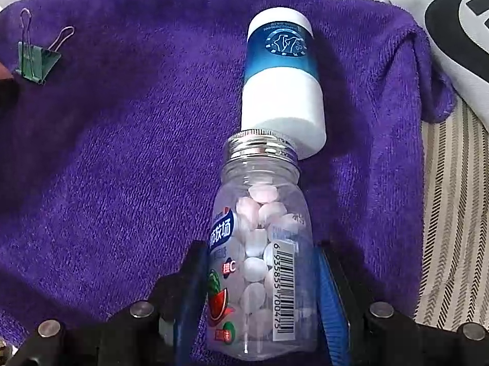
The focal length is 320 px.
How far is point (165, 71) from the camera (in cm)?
17.4
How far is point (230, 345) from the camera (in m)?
0.080
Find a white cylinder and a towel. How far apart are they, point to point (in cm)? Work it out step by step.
White cylinder: at (282, 98), depth ≈ 12.0 cm
Towel: at (57, 206), depth ≈ 13.7 cm
Difference in the image plane ≈ 12.2 cm
Depth difference = 13.7 - 12.0 = 1.7 cm
Straight-line distance = √(difference in the image plane² + depth difference²) = √(12.2² + 1.7²) = 12.3 cm
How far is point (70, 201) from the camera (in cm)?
13.8
